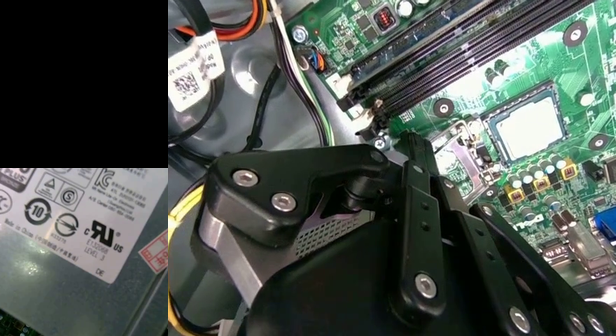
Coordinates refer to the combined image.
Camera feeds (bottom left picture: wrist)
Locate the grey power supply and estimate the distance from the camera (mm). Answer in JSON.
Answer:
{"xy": [84, 288], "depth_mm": 36}

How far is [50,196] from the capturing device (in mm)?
38

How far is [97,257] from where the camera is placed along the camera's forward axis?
3.6 centimetres

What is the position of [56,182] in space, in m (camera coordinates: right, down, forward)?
(-0.007, -0.017, 0.038)

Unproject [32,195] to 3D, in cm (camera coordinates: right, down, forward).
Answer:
(-1.3, -1.4, 3.9)

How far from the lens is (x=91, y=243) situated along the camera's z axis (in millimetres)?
36

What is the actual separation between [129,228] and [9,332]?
205mm

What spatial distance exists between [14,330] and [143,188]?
0.20m

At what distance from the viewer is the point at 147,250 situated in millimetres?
34

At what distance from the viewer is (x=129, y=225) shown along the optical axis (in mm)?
35

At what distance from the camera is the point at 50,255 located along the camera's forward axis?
1.46 inches

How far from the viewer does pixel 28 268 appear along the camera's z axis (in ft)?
0.12

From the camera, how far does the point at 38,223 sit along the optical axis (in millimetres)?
38

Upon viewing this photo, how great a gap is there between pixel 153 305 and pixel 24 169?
0.05 metres

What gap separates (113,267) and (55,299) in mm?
16
